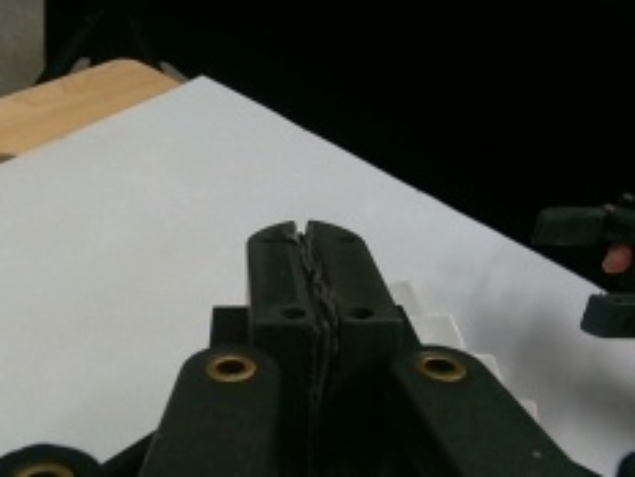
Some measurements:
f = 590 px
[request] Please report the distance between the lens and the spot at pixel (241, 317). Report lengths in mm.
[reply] 92 mm
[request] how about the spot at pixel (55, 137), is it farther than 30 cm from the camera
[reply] Yes
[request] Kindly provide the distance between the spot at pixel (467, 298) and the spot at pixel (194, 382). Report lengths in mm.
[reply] 428 mm
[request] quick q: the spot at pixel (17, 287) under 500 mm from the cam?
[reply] Yes
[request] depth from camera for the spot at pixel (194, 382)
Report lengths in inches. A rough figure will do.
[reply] 3 in
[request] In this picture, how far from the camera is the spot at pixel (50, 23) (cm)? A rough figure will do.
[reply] 142 cm
